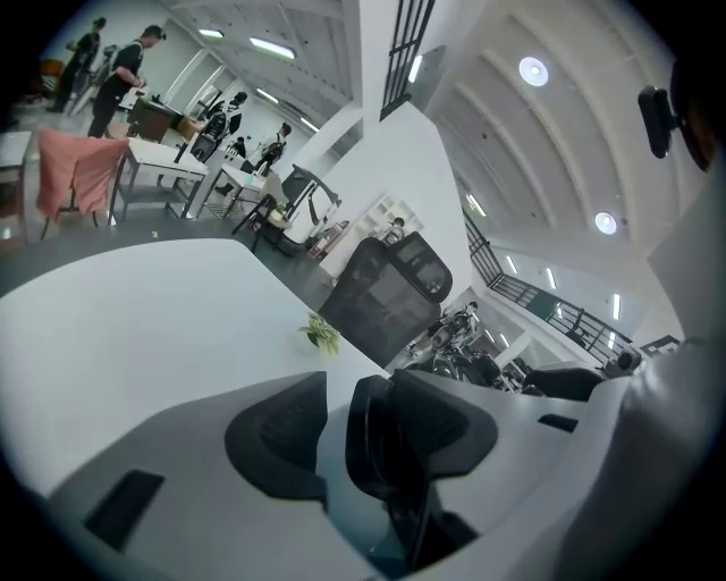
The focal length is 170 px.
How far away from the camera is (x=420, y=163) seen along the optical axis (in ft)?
9.45

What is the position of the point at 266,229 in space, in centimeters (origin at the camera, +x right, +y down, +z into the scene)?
(-123.5, -72.1, 203.6)

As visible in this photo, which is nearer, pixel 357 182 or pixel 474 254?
pixel 357 182

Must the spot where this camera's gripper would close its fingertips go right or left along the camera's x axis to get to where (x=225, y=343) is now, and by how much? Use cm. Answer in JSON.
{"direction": "left", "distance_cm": 21.4}

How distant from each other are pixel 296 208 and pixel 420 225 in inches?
93.03

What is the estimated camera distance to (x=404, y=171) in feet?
9.63

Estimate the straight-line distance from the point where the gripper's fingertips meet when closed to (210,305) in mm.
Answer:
289

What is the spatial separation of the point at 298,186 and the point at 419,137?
8.912ft

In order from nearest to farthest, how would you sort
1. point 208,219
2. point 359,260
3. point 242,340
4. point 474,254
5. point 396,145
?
point 242,340
point 359,260
point 208,219
point 396,145
point 474,254

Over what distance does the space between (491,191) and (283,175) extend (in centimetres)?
651.5

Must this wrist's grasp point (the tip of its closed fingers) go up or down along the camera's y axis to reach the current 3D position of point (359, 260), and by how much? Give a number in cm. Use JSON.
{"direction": "up", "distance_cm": 15.1}

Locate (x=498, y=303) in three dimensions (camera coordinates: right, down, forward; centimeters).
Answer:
(417.1, 57.1, 435.2)

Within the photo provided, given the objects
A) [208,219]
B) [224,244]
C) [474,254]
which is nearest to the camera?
[224,244]

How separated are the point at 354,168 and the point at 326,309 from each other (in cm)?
325.3

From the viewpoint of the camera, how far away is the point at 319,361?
1.095ft

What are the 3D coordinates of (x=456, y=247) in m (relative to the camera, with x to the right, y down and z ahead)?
(2.090, -0.799, 3.405)

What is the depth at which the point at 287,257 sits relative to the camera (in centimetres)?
227.4

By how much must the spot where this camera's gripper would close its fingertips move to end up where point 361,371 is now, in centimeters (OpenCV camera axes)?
(-0.5, 16.3, 29.0)

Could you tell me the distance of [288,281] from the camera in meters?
1.89

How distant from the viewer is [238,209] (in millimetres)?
2116

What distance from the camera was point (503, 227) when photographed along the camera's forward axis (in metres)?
5.19

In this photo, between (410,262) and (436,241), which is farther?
(436,241)

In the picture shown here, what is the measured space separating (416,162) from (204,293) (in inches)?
150.85

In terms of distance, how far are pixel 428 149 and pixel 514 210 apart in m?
4.49

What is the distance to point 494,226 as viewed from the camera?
17.450 feet

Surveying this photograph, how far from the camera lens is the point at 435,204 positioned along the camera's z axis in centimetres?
311.6

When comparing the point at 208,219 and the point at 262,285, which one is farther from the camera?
the point at 208,219
